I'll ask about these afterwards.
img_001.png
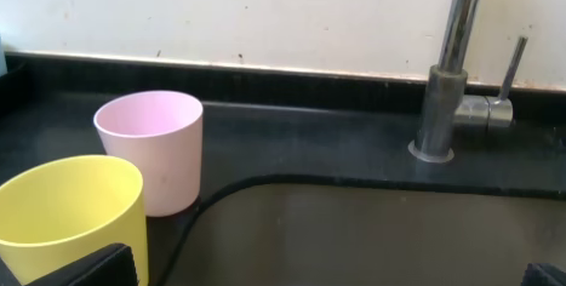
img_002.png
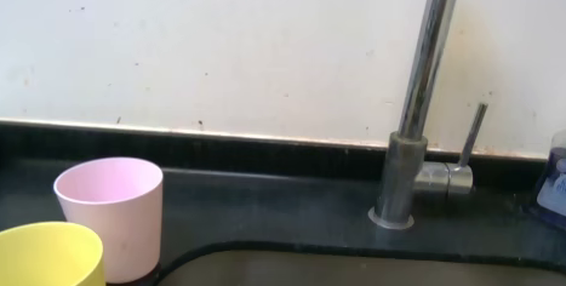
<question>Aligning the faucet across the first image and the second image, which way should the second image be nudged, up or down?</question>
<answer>up</answer>
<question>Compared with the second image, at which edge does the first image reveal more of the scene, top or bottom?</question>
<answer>bottom</answer>
